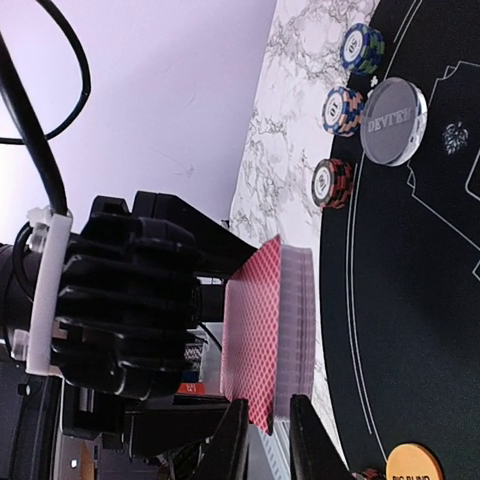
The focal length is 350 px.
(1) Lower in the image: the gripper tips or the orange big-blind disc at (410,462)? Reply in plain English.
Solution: In the image, the orange big-blind disc at (410,462) appears lower than the gripper tips.
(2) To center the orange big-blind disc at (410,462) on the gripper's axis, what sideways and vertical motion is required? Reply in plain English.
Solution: To center the orange big-blind disc at (410,462) on the tool axis, the gripper moves 3.4 in to the right and 4.2 in down.
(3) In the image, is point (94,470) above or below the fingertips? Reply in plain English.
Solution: Point (94,470) appears below the fingertips in the image.
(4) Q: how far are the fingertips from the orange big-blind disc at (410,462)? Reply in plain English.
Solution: The orange big-blind disc at (410,462) sits 5.5 in from the gripper's fingertips.
